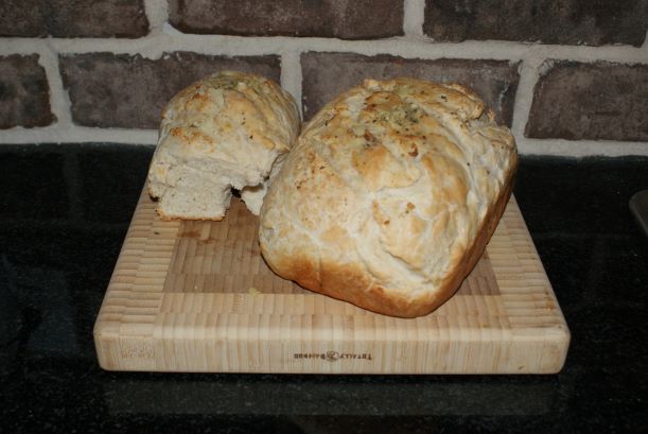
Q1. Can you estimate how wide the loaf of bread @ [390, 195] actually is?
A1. 158 mm

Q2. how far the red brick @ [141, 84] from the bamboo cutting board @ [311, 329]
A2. 386 mm

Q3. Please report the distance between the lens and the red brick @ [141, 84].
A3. 1063 mm

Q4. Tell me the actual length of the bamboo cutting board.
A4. 327 mm

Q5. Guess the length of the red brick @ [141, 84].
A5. 200 mm

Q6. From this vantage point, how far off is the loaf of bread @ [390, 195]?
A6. 766 mm

